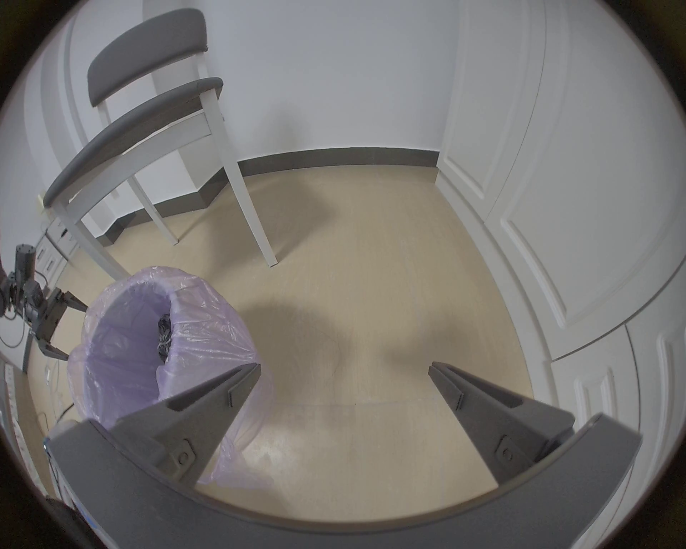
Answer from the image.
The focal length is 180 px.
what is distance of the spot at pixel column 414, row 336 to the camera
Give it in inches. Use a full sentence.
The camera is separated from the spot at pixel column 414, row 336 by 14.3 in.
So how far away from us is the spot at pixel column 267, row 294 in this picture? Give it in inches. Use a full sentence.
From where the picture was taken, the spot at pixel column 267, row 294 is about 17.2 in away.
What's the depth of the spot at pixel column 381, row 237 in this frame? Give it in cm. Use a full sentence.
The camera is separated from the spot at pixel column 381, row 237 by 53.9 cm.
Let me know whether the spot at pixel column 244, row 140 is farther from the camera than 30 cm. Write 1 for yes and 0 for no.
1
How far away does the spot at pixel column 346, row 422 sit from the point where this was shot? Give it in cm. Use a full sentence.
The estimated depth of the spot at pixel column 346, row 422 from the camera is 27.5 cm.
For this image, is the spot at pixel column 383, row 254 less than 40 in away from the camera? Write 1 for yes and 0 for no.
1
